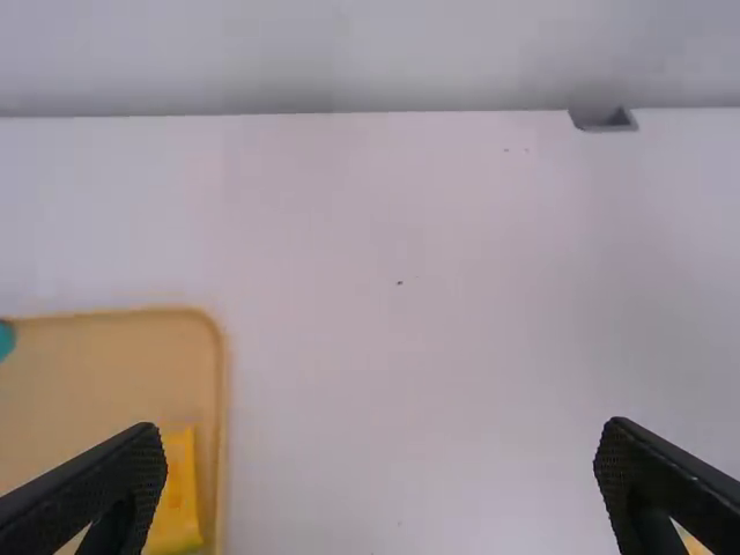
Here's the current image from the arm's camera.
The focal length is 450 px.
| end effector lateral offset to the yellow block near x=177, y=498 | Left: 10 cm. |
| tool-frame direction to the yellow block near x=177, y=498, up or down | Down. |
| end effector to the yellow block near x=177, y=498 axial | 8 cm. |
